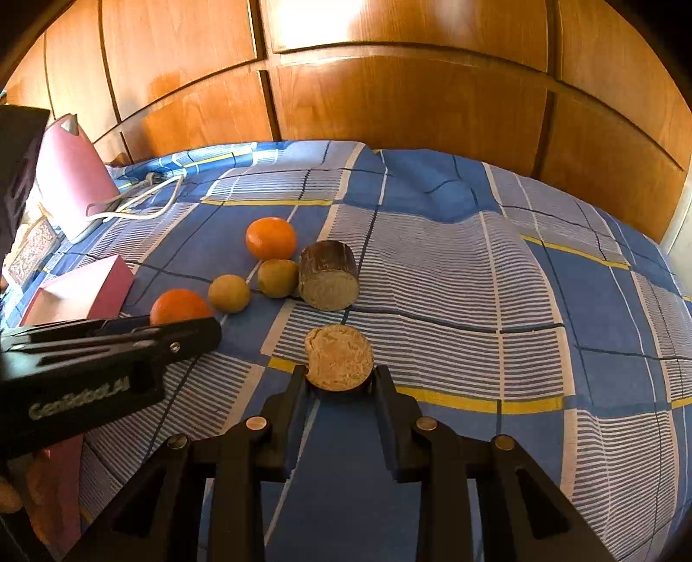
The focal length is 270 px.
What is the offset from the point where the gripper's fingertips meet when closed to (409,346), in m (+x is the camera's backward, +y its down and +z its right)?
(-0.010, -0.012, 0.037)

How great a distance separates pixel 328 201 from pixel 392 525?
243 millimetres

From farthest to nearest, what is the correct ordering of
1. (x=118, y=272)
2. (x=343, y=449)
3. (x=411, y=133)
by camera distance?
(x=411, y=133)
(x=118, y=272)
(x=343, y=449)

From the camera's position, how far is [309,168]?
0.265 m

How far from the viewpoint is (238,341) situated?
151 mm

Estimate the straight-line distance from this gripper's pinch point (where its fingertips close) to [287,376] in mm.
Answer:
29

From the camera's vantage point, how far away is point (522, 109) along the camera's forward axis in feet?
0.695

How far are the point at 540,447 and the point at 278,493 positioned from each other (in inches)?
4.96

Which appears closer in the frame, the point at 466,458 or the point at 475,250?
the point at 466,458

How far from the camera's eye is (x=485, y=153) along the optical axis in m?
0.280

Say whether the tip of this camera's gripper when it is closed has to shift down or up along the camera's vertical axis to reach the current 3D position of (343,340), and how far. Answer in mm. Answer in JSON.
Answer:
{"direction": "up", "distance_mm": 20}

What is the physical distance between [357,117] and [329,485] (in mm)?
383

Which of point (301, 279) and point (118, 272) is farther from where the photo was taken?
point (118, 272)

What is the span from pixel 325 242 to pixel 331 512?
5.59 inches

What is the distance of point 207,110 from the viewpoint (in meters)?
0.307

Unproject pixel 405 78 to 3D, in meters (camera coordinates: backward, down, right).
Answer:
(-0.236, -0.277, 0.082)

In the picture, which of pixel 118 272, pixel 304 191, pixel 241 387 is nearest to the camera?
pixel 241 387

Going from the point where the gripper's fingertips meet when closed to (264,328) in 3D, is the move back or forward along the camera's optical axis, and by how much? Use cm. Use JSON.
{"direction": "forward", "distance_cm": 2.7}

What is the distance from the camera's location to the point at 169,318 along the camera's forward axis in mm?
123

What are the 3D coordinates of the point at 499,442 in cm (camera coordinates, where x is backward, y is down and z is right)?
(-6.3, 4.4, 5.0)

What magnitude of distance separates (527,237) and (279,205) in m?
0.236

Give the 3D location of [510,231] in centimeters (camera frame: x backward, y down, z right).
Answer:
(-17.2, -5.4, 13.3)

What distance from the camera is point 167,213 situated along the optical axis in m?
0.266

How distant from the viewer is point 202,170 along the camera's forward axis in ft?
1.223

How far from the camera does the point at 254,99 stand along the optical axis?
0.961ft

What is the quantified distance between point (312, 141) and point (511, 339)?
0.330m

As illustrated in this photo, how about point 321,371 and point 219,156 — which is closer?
point 321,371
